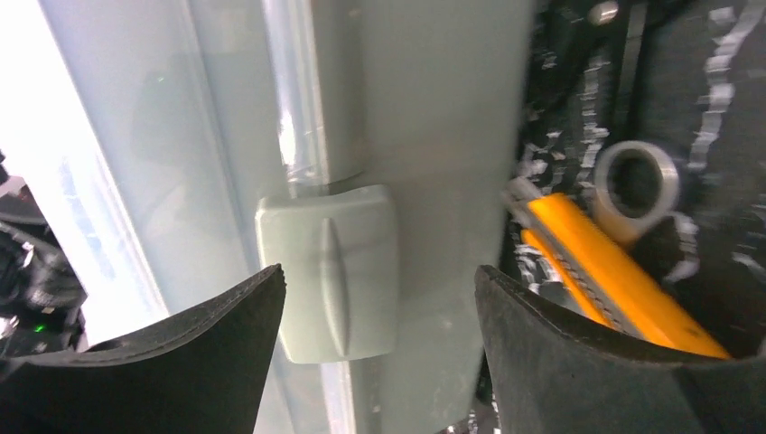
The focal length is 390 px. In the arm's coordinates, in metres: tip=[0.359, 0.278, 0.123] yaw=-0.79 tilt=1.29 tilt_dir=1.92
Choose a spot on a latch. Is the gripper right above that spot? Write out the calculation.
Latch: at (330, 271)
Going straight down, the gripper lands at: (544, 234)
Error right in the picture ≈ -0.018 m
Error up in the picture ≈ -0.011 m
Picture right, in the arm's axes = (cos(yaw), sin(yaw)) = (cos(-0.79), sin(-0.79)) = (0.704, -0.710)
Picture up, in the arm's axes = (-sin(yaw), cos(yaw)) = (0.710, 0.704)
Move = error right × picture right + error up × picture up = -0.018 × (0.704, -0.710) + (-0.011) × (0.710, 0.704) = (-0.020, 0.005) m
Target = tip + move = (0.359, 0.278) + (-0.020, 0.005) = (0.339, 0.283) m
Length of the move = √((-0.020)² + 0.005²) = 0.021 m
Lined up (within 0.02 m)? 0.021 ≥ 0.02, so no
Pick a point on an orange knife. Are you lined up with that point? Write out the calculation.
Orange knife: at (615, 280)
Going straight down, the gripper lands at: (544, 234)
Error right in the picture ≈ 0.035 m
Error up in the picture ≈ -0.003 m
Picture right, in the arm's axes = (cos(yaw), sin(yaw)) = (cos(-0.79), sin(-0.79)) = (0.704, -0.710)
Picture up, in the arm's axes = (-sin(yaw), cos(yaw)) = (0.710, 0.704)
Move = error right × picture right + error up × picture up = 0.035 × (0.704, -0.710) + (-0.003) × (0.710, 0.704) = (0.023, -0.027) m
Target = tip + move = (0.359, 0.278) + (0.023, -0.027) = (0.382, 0.251) m
Length of the move = √(0.023² + (-0.027)²) = 0.035 m
Lined up (within 0.02 m)? 0.035 ≥ 0.02, so no
